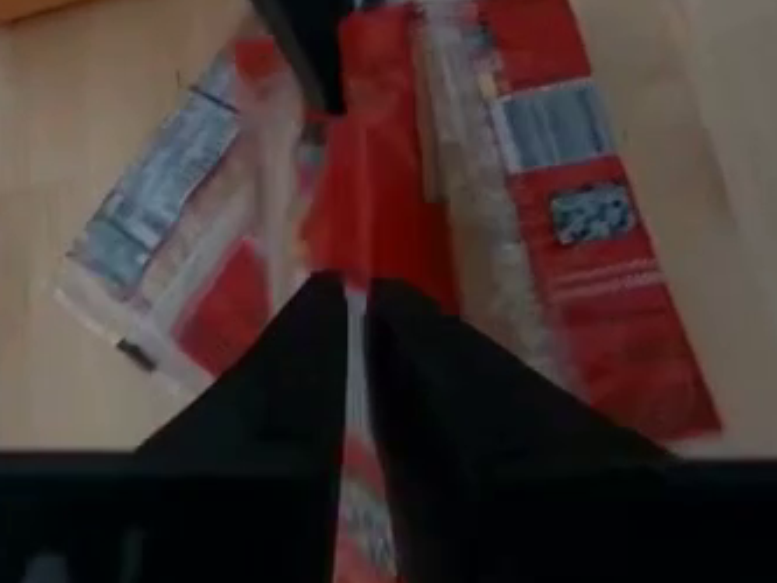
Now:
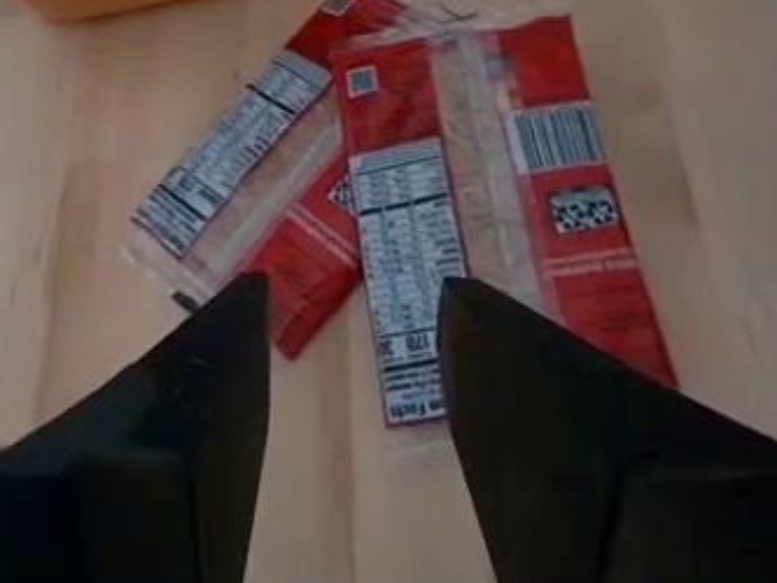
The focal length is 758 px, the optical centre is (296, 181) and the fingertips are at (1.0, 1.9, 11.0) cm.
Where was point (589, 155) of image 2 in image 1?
[594, 144]
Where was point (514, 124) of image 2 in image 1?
[502, 113]
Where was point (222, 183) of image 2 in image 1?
[167, 205]
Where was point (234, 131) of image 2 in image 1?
[177, 143]
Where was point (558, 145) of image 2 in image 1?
[557, 135]
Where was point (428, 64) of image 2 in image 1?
[396, 46]
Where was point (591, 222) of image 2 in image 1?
[602, 229]
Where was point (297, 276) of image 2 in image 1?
[255, 313]
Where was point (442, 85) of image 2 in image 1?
[414, 71]
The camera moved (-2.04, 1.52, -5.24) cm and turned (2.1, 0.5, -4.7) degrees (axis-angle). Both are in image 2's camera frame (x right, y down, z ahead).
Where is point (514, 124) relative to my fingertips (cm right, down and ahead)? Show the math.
Match in image 1: (502, 113)
Lens distortion: small
With the camera's turn undone = (502, 113) rotated by (-2.1, -0.5, 4.7) degrees = (498, 158)
Parallax in y = 158 - 124 = 34 px
Pixels from centre = 158 - 181 = -23 px
Depth = (focal length * move down - pixels from centre * move ahead) / parallax = (758 * 1.52 - (-23) * (-5.24)) / 34 = (1152.16 - 120.52) / 34 = 1031.64 / 34 = 30.3 cm
Right of the camera = (x - centre x) * depth / focal length = (514 - 296) * 30.3 / 758 = 8.7 cm
Down from the camera = (y - centre y) * depth / focal length = (124 - 181) * 30.3 / 758 = -2.3 cm
Offset = (right, down, depth) - fingertips = (8.7, -2.3, 30.3) - (1.0, 1.9, 11.0) = (7.7, -4.2, 19.3) cm
If I closed now, would that point be between the fingertips? no
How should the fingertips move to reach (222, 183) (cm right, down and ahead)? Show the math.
Match in image 1: (167, 205)
Lens distortion: small
With the camera's turn undone = (167, 205) rotated by (-2.1, -0.5, 4.7) degrees = (157, 222)
Parallax in x = 157 - 222 = -65 px
Pixels from centre = 157 - 296 = -139 px
Depth = (focal length * move right - pixels from centre * move ahead) / parallax = (758 * (-2.04) - (-139) * (-5.24)) / (-65) = (-1546.32 - 728.36) / (-65) = -2274.68 / (-65) = 35.0 cm
Right of the camera = (x - centre x) * depth / focal length = (222 - 296) * 35.0 / 758 = -3.4 cm
Down from the camera = (y - centre y) * depth / focal length = (183 - 181) * 35.0 / 758 = 0.1 cm
Offset = (right, down, depth) - fingertips = (-3.4, 0.1, 35.0) - (1.0, 1.9, 11.0) = (-4.4, -1.8, 24.0) cm
If I closed now, would that point be between the fingertips? no
